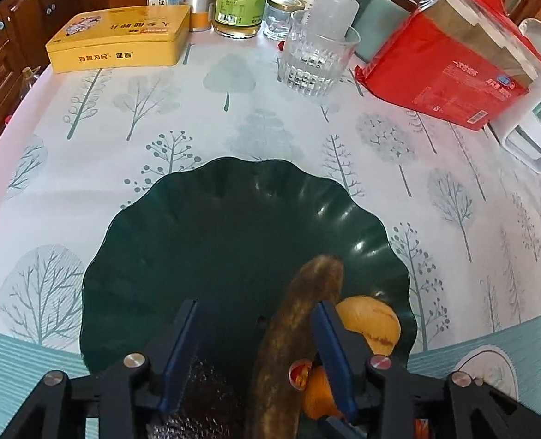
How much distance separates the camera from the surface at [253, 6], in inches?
12.0 in
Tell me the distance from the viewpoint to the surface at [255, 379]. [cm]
14.9 cm
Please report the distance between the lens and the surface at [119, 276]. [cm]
16.9 cm
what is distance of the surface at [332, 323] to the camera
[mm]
99 mm
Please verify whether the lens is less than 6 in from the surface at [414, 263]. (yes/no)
no
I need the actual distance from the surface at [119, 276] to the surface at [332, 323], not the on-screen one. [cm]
14.3 cm
